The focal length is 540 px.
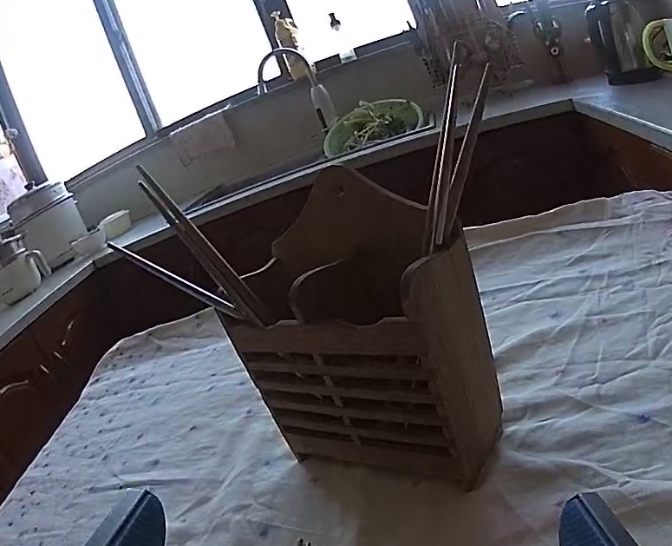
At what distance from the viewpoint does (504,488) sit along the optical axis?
0.899 feet

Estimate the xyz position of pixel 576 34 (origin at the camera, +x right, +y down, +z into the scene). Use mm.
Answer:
(730, -772, 1436)

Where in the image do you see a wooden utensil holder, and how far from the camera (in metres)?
(381, 377), 0.281 metres

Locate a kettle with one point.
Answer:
(616, 42)

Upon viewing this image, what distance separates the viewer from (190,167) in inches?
77.11

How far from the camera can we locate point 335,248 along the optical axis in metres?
0.341

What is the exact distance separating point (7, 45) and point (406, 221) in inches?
103.24

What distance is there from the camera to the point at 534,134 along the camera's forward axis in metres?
1.207

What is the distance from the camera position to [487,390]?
30.4 cm

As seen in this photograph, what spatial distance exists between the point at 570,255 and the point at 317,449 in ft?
1.065

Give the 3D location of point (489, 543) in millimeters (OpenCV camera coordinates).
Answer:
(80, 139, 244)

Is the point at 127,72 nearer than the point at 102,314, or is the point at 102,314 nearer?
the point at 102,314

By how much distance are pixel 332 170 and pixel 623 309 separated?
0.853 ft

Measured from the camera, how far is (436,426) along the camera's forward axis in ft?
0.918

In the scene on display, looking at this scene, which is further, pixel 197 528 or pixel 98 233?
pixel 98 233

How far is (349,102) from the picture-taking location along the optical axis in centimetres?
177.4

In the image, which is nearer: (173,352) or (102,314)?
(173,352)

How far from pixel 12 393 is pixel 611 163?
57.64 inches

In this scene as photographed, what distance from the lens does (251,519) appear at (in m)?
0.327
